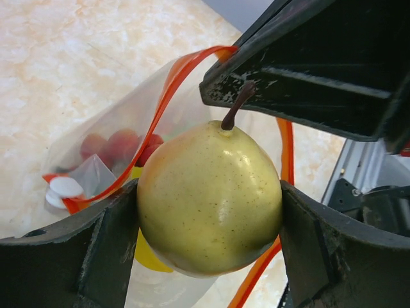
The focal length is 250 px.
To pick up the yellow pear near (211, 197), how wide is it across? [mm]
I'd put it at 68 mm.
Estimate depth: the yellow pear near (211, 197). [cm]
Around 10.4 cm.
